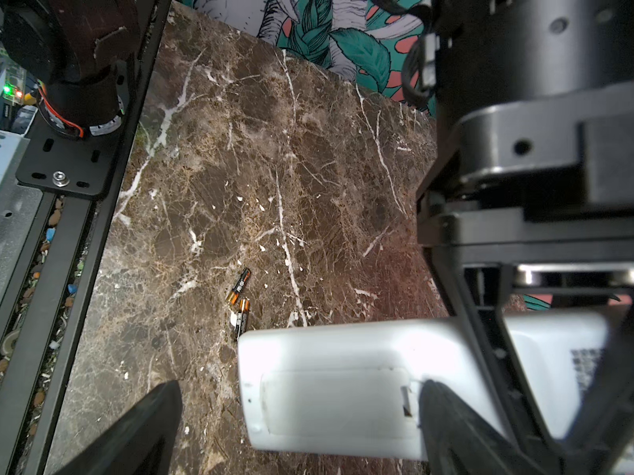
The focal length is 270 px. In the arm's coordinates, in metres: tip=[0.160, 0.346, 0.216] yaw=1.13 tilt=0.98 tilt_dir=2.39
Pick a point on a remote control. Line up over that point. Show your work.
Remote control: pixel (332, 395)
Where the gripper would land: (276, 396)
Offset right in the picture: about 0.017 m
Offset up in the picture: about 0.000 m
Picture right, in the arm's axes = (cos(yaw), sin(yaw)) = (cos(1.13), sin(1.13)) = (0.427, 0.904)
Picture up, in the arm's axes = (-sin(yaw), cos(yaw)) = (-0.904, 0.427)
Move = offset right * picture right + offset up * picture up = 0.017 * (0.427, 0.904) + 0.000 * (-0.904, 0.427) = (0.007, 0.015) m
New position = tip + move = (0.160, 0.346) + (0.007, 0.015) = (0.167, 0.361) m
Distance to move = sqrt(0.007^2 + 0.015^2) = 0.017 m
Lined up already (within 0.02 m)? 0.017 < 0.02, so yes
